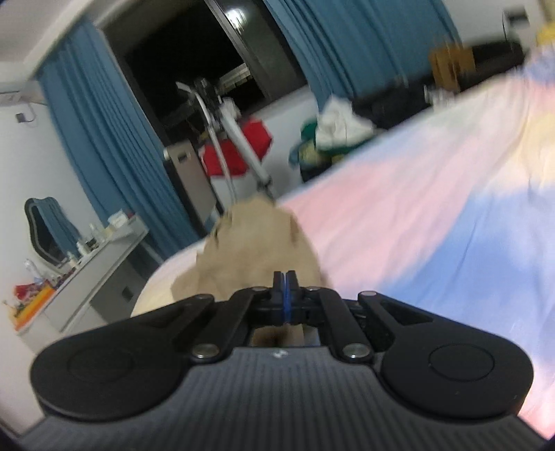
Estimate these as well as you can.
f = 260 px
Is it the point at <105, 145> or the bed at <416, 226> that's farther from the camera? The point at <105, 145> sits farther back.
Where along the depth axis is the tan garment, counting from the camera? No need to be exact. Maybe 0.3 metres.
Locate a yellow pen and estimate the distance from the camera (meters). The camera can't see the yellow pen from here.
